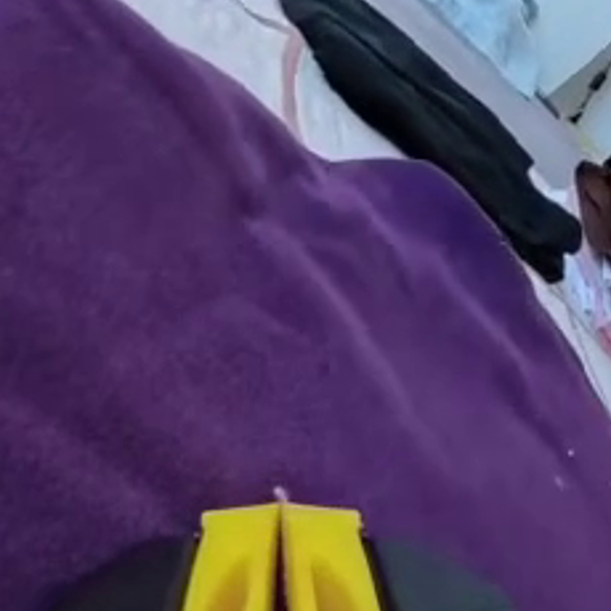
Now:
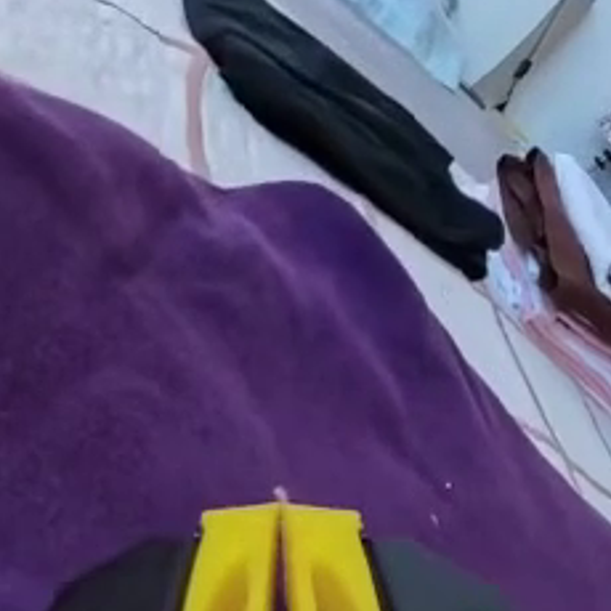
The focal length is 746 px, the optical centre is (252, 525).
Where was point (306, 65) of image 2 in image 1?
[395, 55]
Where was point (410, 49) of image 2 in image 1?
[488, 54]
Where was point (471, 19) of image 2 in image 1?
[549, 28]
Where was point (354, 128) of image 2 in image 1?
[440, 121]
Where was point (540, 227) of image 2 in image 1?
out of view
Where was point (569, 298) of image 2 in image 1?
out of view
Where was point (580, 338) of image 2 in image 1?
out of view
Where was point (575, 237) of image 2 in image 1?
out of view
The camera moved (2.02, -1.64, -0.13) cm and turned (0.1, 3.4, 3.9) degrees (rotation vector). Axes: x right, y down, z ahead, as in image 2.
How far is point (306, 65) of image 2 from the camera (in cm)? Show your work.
Match in image 1: (395, 55)
Lens distortion: too large to triangulate
Estimated depth ≈ 75.1 cm
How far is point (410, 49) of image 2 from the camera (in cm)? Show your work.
Match in image 1: (488, 54)
Lens distortion: too large to triangulate
Estimated depth ≈ 190.1 cm
